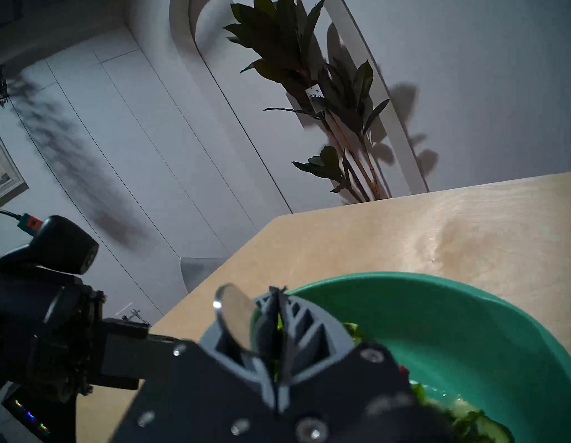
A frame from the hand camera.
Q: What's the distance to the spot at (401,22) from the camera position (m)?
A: The camera is separated from the spot at (401,22) by 1.16 metres.
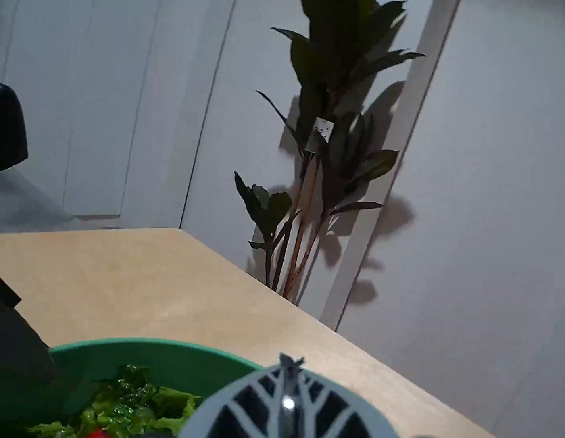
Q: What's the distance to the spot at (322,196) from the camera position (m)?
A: The camera is separated from the spot at (322,196) by 1.52 metres.
